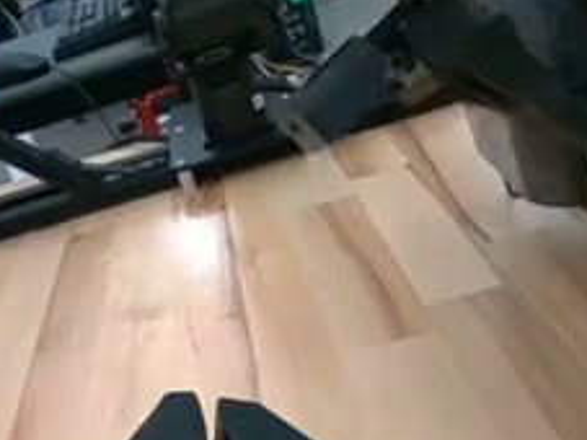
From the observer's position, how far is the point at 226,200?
67.5 cm

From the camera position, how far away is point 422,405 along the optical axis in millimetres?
382

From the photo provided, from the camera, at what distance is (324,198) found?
62.9 centimetres

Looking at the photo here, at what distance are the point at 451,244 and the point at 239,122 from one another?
28.1cm

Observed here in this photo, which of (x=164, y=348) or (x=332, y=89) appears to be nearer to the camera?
(x=332, y=89)

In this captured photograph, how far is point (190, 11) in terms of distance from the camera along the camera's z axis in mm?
671

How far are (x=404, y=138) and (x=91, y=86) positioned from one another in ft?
1.702

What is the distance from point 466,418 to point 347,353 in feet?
0.266

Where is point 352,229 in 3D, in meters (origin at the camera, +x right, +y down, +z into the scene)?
(0.036, 0.007, 0.570)

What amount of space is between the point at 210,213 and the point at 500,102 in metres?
0.363

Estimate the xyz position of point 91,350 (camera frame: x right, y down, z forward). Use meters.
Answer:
(-0.124, 0.080, 0.500)

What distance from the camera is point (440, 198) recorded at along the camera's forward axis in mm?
579

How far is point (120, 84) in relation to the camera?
1070 millimetres

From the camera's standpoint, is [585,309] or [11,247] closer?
[585,309]

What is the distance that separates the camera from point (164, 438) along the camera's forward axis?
8.6 cm

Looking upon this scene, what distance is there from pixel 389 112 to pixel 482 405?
1.367ft

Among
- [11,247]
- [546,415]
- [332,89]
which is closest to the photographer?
[332,89]

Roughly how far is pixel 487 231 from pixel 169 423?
1.463 feet

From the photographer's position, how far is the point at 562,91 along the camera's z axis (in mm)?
319

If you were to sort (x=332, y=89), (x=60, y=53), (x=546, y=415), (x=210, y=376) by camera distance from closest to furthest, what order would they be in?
(x=332, y=89) < (x=546, y=415) < (x=210, y=376) < (x=60, y=53)

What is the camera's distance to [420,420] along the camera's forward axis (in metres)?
0.373

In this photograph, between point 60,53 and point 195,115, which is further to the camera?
point 60,53

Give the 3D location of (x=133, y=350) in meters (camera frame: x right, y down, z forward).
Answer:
(-0.095, 0.078, 0.487)
